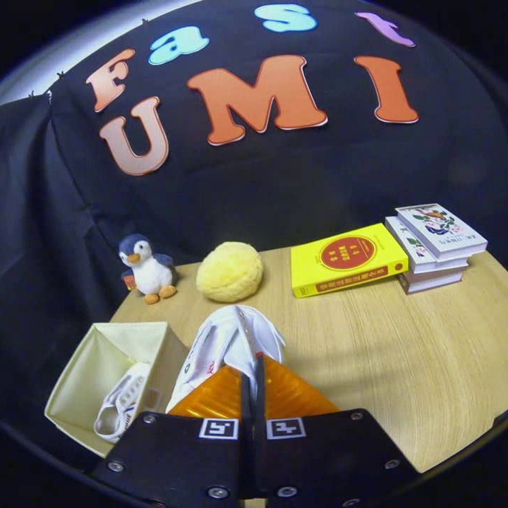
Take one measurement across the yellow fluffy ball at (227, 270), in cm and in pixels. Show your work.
Physical size: about 14.2 cm
Edges: (202, 262), (260, 281)
Apparent size = sqrt((260 - 202)^2 + (281 - 262)^2) = 61 px
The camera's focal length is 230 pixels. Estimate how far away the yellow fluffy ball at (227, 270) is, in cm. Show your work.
Distance from the camera = focal length * physical size / apparent size = 230 * 14.2 / 61 = 53.5 cm
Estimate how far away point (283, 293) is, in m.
0.529
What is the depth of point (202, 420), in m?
0.066
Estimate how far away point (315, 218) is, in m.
0.695
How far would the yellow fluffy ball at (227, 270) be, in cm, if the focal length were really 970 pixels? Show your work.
Distance from the camera = focal length * physical size / apparent size = 970 * 14.2 / 61 = 225.8 cm
